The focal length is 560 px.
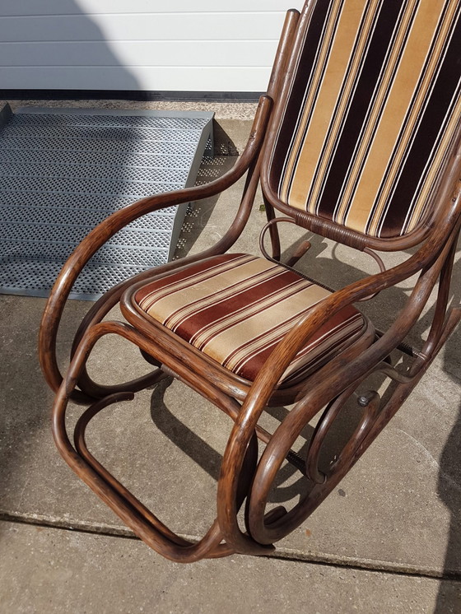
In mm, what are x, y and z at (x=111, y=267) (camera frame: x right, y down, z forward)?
(-490, -165, 2322)

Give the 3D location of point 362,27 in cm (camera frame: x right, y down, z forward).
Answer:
(35, -75, 151)

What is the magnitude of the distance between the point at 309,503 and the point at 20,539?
0.76m

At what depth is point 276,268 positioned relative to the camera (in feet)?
5.14

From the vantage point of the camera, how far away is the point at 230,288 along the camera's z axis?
57.0 inches

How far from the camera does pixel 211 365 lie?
1229 mm

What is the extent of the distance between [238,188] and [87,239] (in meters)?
1.56

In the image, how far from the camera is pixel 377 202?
5.00 feet

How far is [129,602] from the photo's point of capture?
4.44ft

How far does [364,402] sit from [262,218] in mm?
1400

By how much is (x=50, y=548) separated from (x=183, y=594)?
14.7 inches

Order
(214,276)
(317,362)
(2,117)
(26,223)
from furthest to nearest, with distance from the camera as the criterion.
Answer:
1. (2,117)
2. (26,223)
3. (214,276)
4. (317,362)

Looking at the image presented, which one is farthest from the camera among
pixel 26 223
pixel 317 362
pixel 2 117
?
pixel 2 117

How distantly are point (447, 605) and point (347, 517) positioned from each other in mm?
301

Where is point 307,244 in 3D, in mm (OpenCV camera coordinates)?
(288, -236, 2109)

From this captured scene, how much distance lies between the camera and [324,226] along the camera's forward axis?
5.31 ft

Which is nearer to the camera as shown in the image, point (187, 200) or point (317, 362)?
point (317, 362)

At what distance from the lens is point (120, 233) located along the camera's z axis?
247cm

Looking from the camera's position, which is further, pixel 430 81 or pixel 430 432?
pixel 430 432

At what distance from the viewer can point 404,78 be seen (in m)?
1.46

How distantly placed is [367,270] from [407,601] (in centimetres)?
129

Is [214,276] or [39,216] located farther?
[39,216]

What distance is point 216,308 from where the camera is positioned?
1370mm
